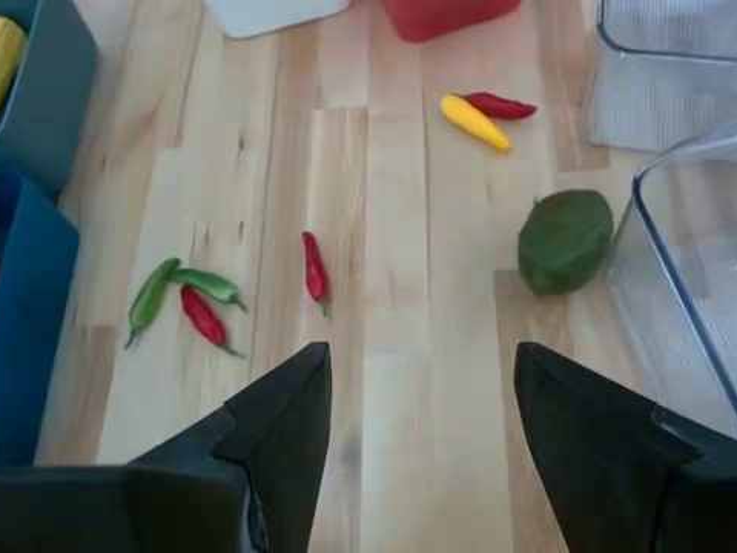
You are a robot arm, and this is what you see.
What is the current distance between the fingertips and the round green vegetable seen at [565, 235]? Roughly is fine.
22 centimeters away.
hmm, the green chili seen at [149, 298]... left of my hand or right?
Left for the green chili seen at [149, 298].
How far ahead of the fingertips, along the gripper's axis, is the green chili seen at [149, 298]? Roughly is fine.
23 centimeters forward.
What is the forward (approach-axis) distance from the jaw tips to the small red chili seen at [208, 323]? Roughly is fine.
Around 21 centimeters forward.
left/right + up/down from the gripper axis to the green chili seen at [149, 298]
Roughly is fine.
Shift 17 centimeters left and 8 centimeters down.
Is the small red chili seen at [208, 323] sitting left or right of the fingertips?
My answer: left.
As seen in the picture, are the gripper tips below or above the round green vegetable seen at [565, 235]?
The gripper tips appear below the round green vegetable seen at [565, 235] in the picture.
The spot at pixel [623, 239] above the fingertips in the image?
Yes.
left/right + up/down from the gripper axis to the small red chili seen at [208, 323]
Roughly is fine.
You'd move 13 centimeters left and 9 centimeters down.
